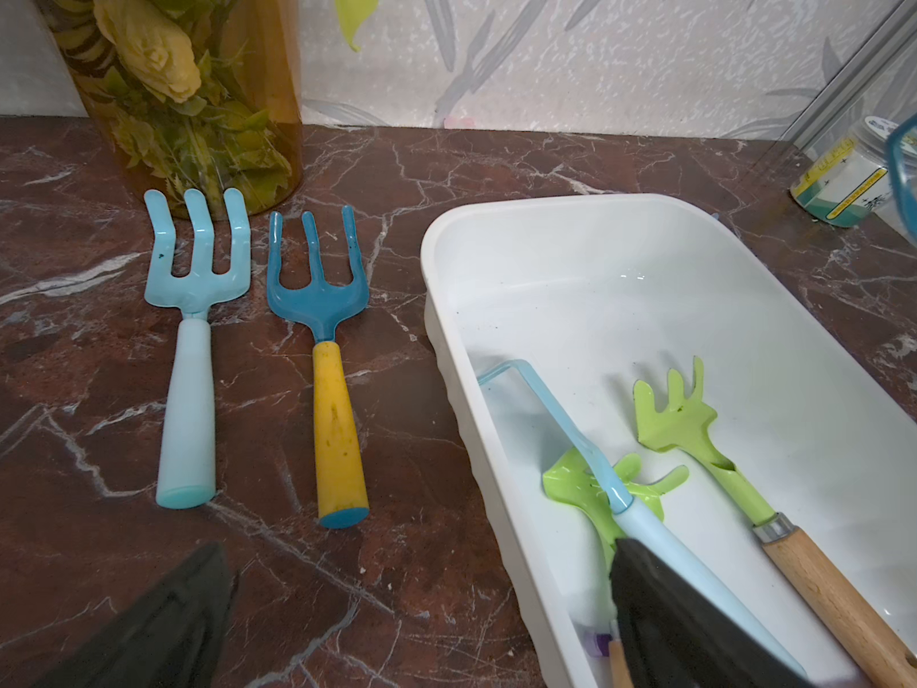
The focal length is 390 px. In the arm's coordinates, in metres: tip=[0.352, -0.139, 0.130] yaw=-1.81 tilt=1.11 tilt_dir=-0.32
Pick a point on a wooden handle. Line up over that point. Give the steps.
Wooden handle: pixel (862, 632)
Spot straight below the gripper: (379, 602)
Error right in the image ≈ 0.250 m
Error up in the image ≈ -0.011 m
Image right, in the arm's axes = (cos(yaw), sin(yaw)) = (cos(-1.81), sin(-1.81)) = (-0.237, -0.972)
Image up, in the arm's axes = (-sin(yaw), cos(yaw)) = (0.972, -0.237)
Move = error right × image right + error up × image up = 0.250 × (-0.237, -0.972) + (-0.011) × (0.972, -0.237) = (-0.070, -0.240) m
Target = tip + move = (0.352, -0.139) + (-0.070, -0.240) = (0.282, -0.379) m
Length of the move = √((-0.070)² + (-0.240)²) = 0.250 m
Lined up to begin with (within 0.02 m)? 0.250 ≥ 0.02, so no
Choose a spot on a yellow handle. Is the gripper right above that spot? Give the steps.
Yellow handle: pixel (342, 491)
Spot straight below the gripper: (379, 602)
Error right in the image ≈ -0.023 m
Error up in the image ≈ 0.043 m
Image right, in the arm's axes = (cos(yaw), sin(yaw)) = (cos(-1.81), sin(-1.81)) = (-0.237, -0.972)
Image up, in the arm's axes = (-sin(yaw), cos(yaw)) = (0.972, -0.237)
Move = error right × image right + error up × image up = -0.023 × (-0.237, -0.972) + 0.043 × (0.972, -0.237) = (0.047, 0.012) m
Target = tip + move = (0.352, -0.139) + (0.047, 0.012) = (0.399, -0.127) m
Length of the move = √(0.047² + 0.012²) = 0.049 m
Lined up (within 0.02 m)? 0.049 ≥ 0.02, so no
